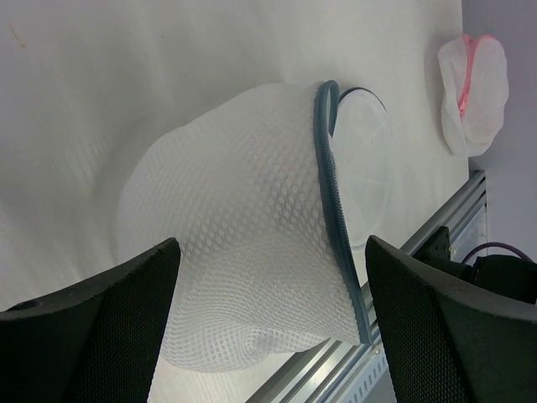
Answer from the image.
<question>From the wrist camera, does the laundry bag seen at (472, 63) show up left or right of the gripper?
A) left
B) right</question>
<answer>B</answer>
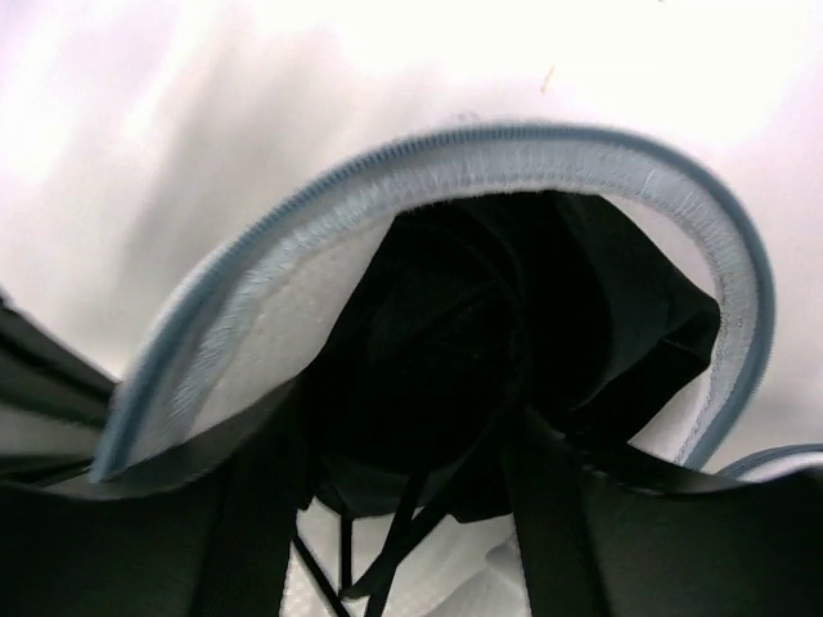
<question>From the wrist camera, does the bag seen at (467, 424) show up left or right of the gripper?
A) right
B) left</question>
<answer>A</answer>
